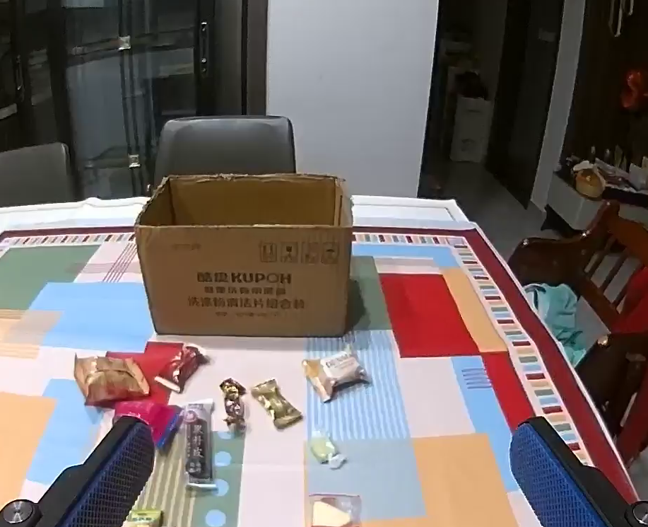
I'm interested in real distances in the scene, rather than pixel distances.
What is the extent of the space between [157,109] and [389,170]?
3.160 feet

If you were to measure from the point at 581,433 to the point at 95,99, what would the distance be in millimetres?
1910

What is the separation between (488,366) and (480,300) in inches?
5.46

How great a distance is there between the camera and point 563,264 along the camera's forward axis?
0.880 metres

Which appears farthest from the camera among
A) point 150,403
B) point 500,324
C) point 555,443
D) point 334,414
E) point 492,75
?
point 492,75

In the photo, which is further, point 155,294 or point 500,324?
point 500,324

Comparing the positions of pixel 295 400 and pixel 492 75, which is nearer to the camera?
pixel 295 400

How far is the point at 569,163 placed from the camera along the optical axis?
7.415 ft

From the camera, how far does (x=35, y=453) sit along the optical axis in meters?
0.335

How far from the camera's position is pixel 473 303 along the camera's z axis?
583mm

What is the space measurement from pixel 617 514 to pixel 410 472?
12.90 inches

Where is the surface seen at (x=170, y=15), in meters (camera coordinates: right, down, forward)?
(-0.585, -0.952, 1.403)

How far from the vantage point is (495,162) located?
11.183 ft

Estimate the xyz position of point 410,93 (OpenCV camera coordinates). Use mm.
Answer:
(310, -624, 1487)

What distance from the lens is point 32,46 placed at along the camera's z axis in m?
1.414

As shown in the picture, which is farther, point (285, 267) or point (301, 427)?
point (285, 267)

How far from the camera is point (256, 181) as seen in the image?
55.5cm

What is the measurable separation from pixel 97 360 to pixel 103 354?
2.78 inches

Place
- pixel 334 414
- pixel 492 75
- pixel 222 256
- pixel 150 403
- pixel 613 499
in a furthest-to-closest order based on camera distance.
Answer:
pixel 492 75 → pixel 222 256 → pixel 334 414 → pixel 150 403 → pixel 613 499

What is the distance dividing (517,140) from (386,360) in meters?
3.096

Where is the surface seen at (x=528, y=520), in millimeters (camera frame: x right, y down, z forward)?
(179, 222, 302)

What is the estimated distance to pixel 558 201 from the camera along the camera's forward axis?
7.662 ft

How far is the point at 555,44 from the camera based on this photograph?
91.92 inches
